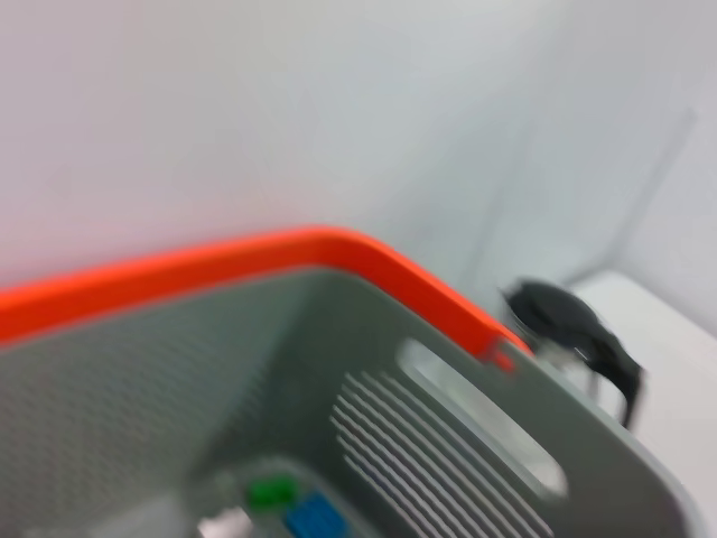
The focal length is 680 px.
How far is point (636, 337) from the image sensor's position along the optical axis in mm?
773

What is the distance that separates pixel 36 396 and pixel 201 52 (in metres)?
0.177

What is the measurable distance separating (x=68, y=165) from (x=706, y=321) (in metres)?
0.781

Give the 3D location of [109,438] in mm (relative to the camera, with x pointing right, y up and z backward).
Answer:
(-132, -90, -377)

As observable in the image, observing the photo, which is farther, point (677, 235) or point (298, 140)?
point (677, 235)

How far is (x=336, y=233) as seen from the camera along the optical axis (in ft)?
1.334

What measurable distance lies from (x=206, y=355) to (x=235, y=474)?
0.122m

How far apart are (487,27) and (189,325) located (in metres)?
0.259

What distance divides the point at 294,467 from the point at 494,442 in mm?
162

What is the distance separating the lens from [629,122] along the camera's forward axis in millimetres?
672

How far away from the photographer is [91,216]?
0.322m

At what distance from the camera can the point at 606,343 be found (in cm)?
52.2

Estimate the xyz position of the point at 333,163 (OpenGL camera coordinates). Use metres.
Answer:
(-0.011, 0.067, -0.412)

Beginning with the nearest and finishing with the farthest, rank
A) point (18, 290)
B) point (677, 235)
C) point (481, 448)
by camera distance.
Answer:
point (18, 290) → point (481, 448) → point (677, 235)

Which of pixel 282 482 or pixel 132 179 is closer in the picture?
pixel 132 179

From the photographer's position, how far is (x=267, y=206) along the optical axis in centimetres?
39.6

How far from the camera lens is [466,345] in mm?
383

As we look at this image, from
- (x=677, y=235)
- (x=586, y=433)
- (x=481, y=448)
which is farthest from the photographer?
(x=677, y=235)

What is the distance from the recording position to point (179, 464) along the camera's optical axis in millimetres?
435

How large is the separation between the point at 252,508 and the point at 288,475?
0.037 m

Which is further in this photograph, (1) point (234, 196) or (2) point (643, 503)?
(1) point (234, 196)

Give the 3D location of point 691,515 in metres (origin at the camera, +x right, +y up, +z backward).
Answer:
(0.148, -0.105, -0.299)

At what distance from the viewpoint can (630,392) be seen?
1.714ft
